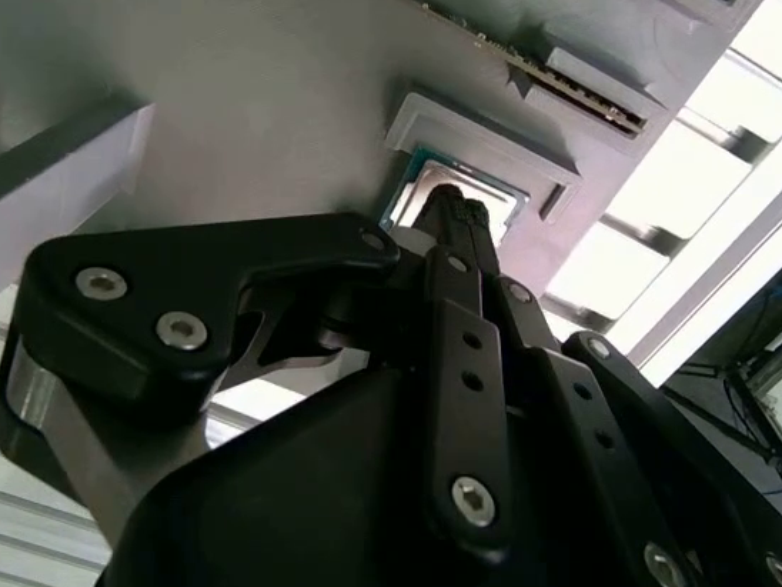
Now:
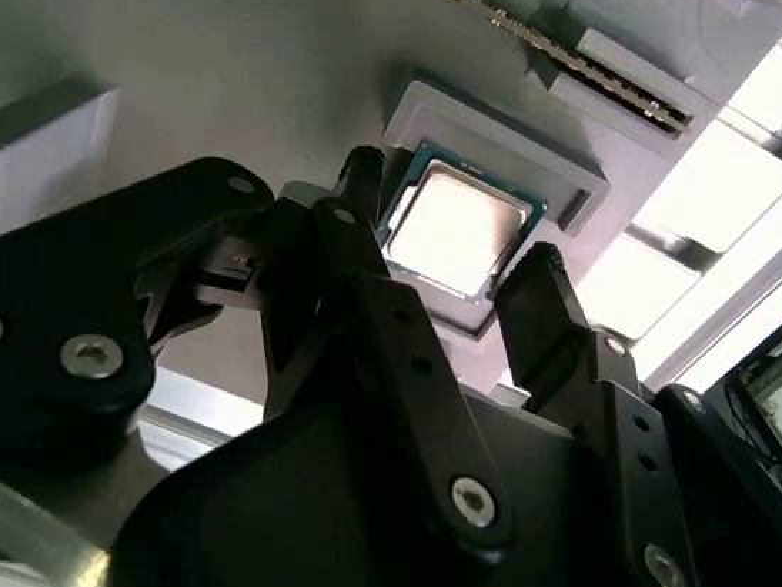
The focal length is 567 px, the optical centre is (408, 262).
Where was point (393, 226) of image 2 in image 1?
[394, 218]
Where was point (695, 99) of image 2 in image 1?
[648, 104]
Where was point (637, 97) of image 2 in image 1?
[598, 104]
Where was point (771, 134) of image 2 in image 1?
[728, 134]
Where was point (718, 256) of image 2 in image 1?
[684, 242]
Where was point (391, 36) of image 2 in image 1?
[391, 55]
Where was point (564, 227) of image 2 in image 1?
[544, 217]
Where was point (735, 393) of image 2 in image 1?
[735, 388]
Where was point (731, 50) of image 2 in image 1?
[683, 62]
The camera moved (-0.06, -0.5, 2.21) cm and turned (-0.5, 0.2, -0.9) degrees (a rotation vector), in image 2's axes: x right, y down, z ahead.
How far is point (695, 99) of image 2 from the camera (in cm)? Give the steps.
In image 1: (648, 104)
Lens distortion: small
Corrected for the turn = (648, 104) rotated by (0.5, -0.2, 0.9) degrees = (649, 103)
Parallax in x = 649 − 695 = -46 px
Pixels from centre = 649 − 408 = 241 px
Depth = (focal length × move right − pixels from centre × move ahead) ÷ parallax = (567 × (-0.06) − 241 × 2.21) ÷ (-46) = (-34.02 − 532.61) ÷ (-46) = -566.63 ÷ (-46) = 12.3 cm
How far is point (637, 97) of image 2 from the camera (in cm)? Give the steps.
In image 1: (598, 104)
Lens distortion: small
Corrected for the turn = (598, 104) rotated by (0.5, -0.2, 0.9) degrees = (599, 102)
Parallax in x = 599 − 637 = -38 px
Pixels from centre = 599 − 408 = 191 px
Depth = (focal length × move right − pixels from centre × move ahead) ÷ parallax = (567 × (-0.06) − 191 × 2.21) ÷ (-38) = (-34.02 − 422.11) ÷ (-38) = -456.13 ÷ (-38) = 12.0 cm
